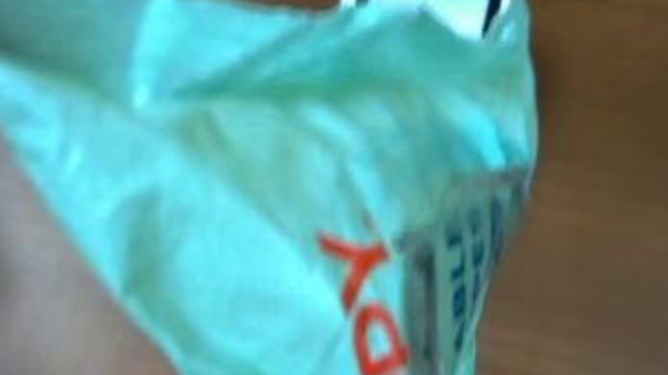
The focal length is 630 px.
Find the distance between point [620, 4] and the camera. Report lengths in metres. -> Around 0.417 m.
What's the z-distance of point [632, 95] from the camera, in metres? -> Around 0.399 m.
How much distance lies between point [620, 4] and point [622, 50], point to point, in metres? -> Around 0.035 m.
Give me the depth of point [640, 216]. Report lengths in metres. -> Around 0.376 m.
